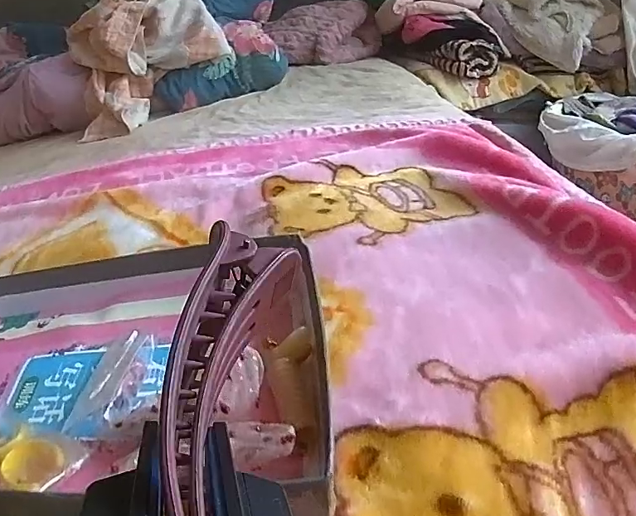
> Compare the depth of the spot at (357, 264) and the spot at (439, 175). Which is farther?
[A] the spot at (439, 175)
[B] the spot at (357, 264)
[A] the spot at (439, 175)
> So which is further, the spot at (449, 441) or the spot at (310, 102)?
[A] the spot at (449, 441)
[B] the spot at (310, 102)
[B] the spot at (310, 102)
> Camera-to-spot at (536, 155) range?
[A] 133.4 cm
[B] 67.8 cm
[A] 133.4 cm
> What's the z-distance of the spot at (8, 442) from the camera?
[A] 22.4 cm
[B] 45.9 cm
[A] 22.4 cm
